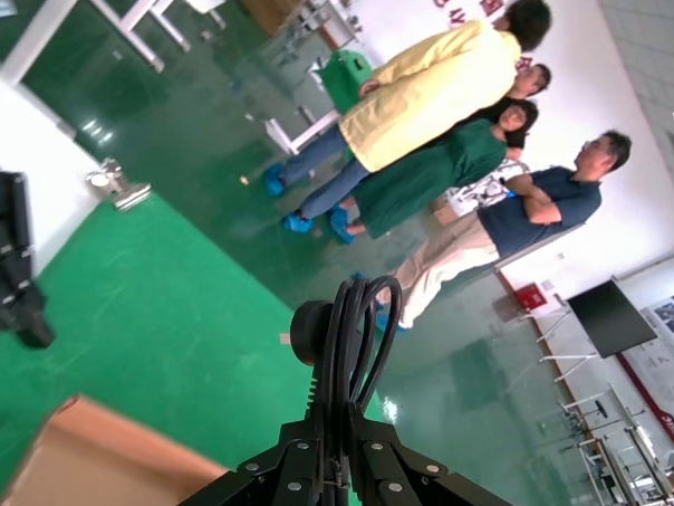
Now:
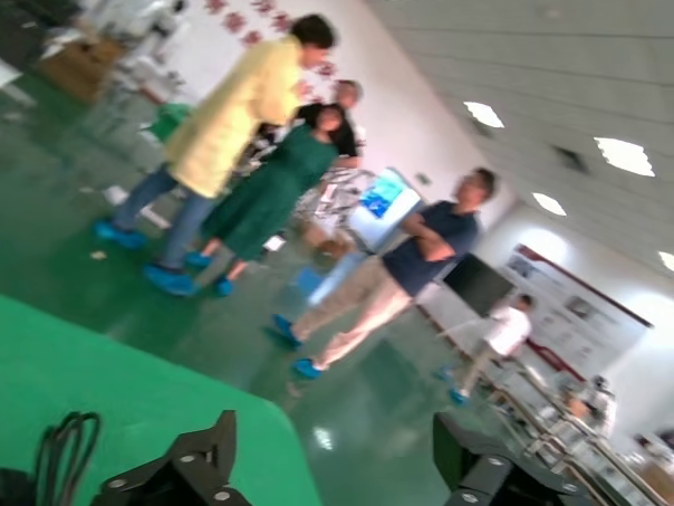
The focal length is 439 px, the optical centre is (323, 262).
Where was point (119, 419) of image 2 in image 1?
[237, 346]
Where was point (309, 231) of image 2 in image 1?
[441, 210]
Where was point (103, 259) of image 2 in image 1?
[246, 185]
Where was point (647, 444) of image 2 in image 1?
out of view
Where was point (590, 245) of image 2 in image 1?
out of view
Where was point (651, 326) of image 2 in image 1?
out of view
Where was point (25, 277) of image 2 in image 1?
[181, 184]
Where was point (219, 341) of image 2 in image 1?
[326, 291]
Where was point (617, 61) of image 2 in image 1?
out of view
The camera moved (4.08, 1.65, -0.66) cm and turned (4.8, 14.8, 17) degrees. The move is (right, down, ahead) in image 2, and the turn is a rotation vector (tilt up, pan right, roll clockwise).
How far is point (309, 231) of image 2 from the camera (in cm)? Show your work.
In image 1: (441, 210)
Lens distortion: small
Without the rotation = (441, 210) rotated by (-4.8, -14.8, -17) degrees = (312, 233)
Parallax in x = 312 - 309 = 3 px, too small to triangulate
Depth ≈ 567.0 cm
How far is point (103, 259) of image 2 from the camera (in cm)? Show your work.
In image 1: (246, 185)
Lens distortion: small
Without the rotation = (246, 185) rotated by (-4.8, -14.8, -17) degrees = (108, 262)
Parallax in x = 108 - 103 = 5 px, too small to triangulate
Depth ≈ 221.3 cm
